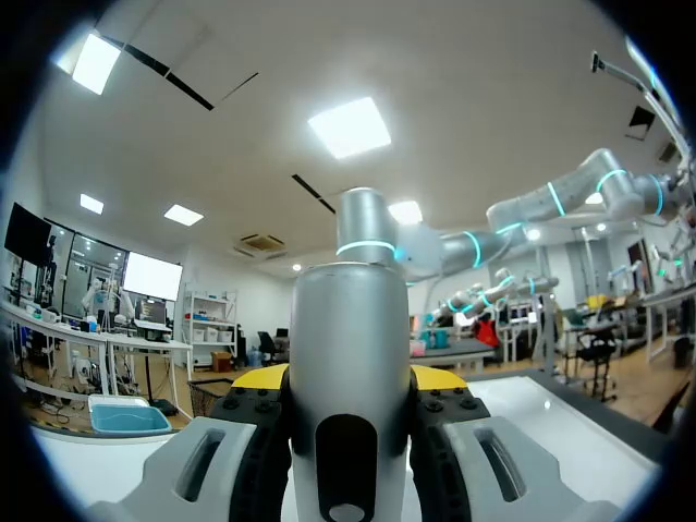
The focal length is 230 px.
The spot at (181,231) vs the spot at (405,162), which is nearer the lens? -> the spot at (405,162)
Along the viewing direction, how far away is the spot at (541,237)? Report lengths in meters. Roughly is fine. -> ~3.7 meters
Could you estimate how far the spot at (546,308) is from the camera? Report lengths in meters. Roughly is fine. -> ~1.5 meters
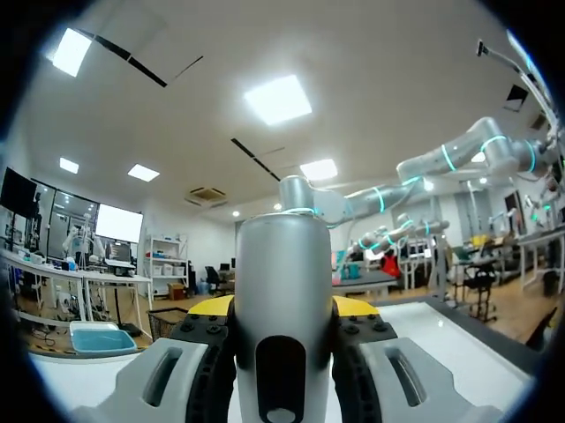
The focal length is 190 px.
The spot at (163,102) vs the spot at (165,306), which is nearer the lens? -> the spot at (163,102)
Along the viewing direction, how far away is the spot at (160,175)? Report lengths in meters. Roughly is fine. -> ~3.1 meters
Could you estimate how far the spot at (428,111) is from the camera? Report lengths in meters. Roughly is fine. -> ~1.7 meters
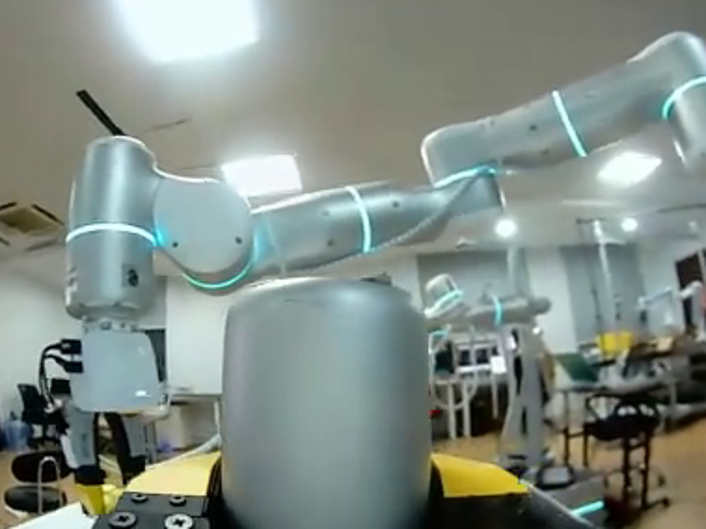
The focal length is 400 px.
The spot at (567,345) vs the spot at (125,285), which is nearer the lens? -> the spot at (125,285)
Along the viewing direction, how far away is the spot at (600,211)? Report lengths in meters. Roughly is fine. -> ~4.3 meters
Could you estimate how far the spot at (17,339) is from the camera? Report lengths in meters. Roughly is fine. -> ~3.8 meters
